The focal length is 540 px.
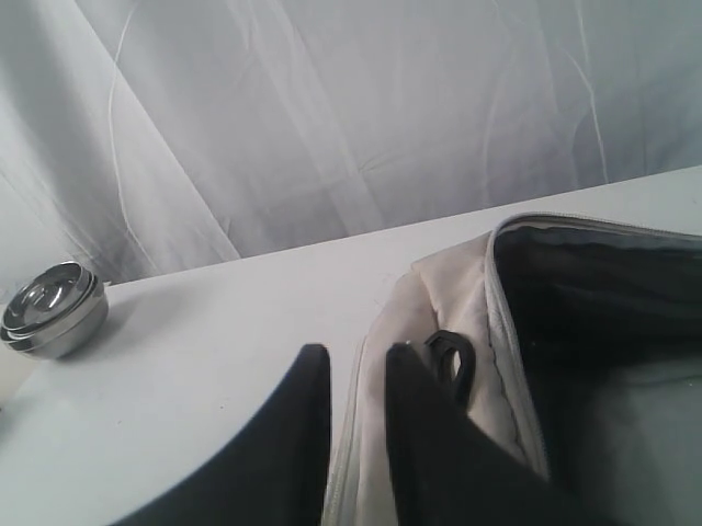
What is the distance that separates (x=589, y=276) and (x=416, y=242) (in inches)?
15.62

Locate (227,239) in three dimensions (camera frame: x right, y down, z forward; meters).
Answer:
(-0.197, 0.001, 0.872)

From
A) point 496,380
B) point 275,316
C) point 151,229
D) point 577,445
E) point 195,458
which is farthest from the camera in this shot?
point 151,229

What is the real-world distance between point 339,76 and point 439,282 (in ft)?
1.490

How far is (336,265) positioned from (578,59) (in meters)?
0.378

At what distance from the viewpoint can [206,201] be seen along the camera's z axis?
0.831 meters

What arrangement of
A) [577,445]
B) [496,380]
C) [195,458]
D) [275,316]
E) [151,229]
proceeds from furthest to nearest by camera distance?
[151,229]
[275,316]
[195,458]
[577,445]
[496,380]

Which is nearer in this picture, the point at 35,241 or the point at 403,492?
the point at 403,492

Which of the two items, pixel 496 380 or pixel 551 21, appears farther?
pixel 551 21

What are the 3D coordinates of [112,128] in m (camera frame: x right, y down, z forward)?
(-0.339, -0.157, 0.779)

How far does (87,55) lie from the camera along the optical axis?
713mm

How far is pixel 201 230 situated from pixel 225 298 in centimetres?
18.2

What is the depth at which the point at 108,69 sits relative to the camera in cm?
72.2

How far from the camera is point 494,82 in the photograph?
64.9 centimetres

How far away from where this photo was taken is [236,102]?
72.1 centimetres

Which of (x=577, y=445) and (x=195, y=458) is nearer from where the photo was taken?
(x=577, y=445)

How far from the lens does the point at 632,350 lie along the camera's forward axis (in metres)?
0.334

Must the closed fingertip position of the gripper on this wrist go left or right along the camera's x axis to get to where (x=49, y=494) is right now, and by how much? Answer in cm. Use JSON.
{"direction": "left", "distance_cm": 29.0}

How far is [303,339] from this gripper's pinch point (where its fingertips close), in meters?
0.491

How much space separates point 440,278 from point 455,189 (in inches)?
18.77

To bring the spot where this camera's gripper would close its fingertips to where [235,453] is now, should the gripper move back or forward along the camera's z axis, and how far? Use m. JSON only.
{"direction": "back", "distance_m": 0.044}

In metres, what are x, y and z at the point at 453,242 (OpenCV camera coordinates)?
(0.127, 0.005, 0.662)

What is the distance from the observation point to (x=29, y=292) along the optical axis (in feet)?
2.318

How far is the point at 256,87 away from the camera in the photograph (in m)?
0.703

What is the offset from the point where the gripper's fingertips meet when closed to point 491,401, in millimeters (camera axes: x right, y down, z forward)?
(53, 31, 89)

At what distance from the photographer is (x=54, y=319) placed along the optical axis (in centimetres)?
64.8

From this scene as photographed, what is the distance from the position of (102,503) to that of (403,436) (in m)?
0.510
